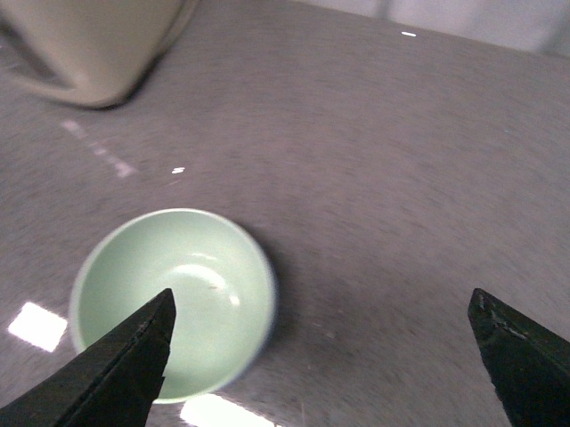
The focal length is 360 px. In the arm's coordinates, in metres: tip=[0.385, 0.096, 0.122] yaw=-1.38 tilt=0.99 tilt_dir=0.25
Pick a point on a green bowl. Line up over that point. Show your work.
Green bowl: at (192, 253)
Where the gripper would land: (317, 359)
Offset right in the picture ≈ -0.103 m
Offset up in the picture ≈ 0.082 m
Picture right, in the arm's axes = (cos(yaw), sin(yaw)) = (cos(-1.38), sin(-1.38)) = (0.190, -0.982)
Picture up, in the arm's axes = (-sin(yaw), cos(yaw)) = (0.982, 0.190)
Move = offset right × picture right + offset up × picture up = -0.103 × (0.190, -0.982) + 0.082 × (0.982, 0.190) = (0.061, 0.117) m
New position = tip + move = (0.385, 0.096) + (0.061, 0.117) = (0.446, 0.213) m
Length of the move = √(0.061² + 0.117²) = 0.132 m
Lined up to begin with (within 0.02 m)? 0.132 ≥ 0.02, so no
